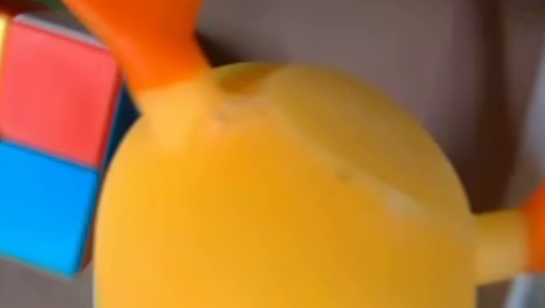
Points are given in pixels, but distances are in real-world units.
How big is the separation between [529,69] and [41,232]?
12.1cm

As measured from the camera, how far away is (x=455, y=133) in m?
0.171

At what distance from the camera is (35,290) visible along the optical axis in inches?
7.77

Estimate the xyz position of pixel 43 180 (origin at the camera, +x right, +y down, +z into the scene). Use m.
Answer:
(-0.044, 0.005, 0.126)

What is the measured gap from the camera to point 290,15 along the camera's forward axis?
0.167 meters

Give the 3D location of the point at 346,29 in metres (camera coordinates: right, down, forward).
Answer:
(0.019, -0.032, 0.166)

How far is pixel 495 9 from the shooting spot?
0.529 ft

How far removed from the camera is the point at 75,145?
124mm

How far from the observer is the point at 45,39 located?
0.117m

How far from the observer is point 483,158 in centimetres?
17.2

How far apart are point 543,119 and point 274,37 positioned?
7.2 cm

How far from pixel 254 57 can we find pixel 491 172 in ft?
0.225

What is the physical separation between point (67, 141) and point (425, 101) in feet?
0.301

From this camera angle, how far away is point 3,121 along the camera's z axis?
123mm

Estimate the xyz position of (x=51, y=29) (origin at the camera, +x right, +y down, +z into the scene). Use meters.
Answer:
(-0.041, -0.023, 0.117)

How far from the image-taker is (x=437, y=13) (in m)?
0.163
